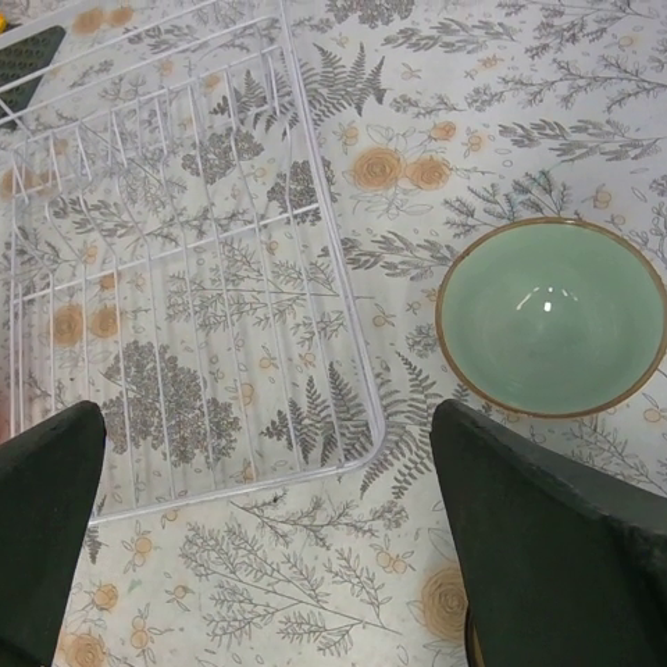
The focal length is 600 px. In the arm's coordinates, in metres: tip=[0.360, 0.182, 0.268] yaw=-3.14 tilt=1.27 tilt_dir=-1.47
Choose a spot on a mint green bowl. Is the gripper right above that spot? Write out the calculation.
Mint green bowl: at (552, 305)
Where the gripper would land: (400, 514)
Offset right in the picture ≈ 0.106 m
Offset up in the picture ≈ 0.121 m
Picture right, in the arm's axes = (cos(yaw), sin(yaw)) = (cos(-3.14), sin(-3.14)) = (-1.000, -0.002)
Picture up, in the arm's axes = (-sin(yaw), cos(yaw)) = (0.002, -1.000)
Move = offset right · picture right + offset up · picture up = 0.106 · (-1.000, -0.002) + 0.121 · (0.002, -1.000) = (-0.106, -0.121) m
Target = tip + move = (0.360, 0.182) + (-0.106, -0.121) = (0.254, 0.061) m
Distance to move = √((-0.106)² + (-0.121)²) = 0.161 m
Lined up (within 0.02 m)? 0.161 ≥ 0.02, so no
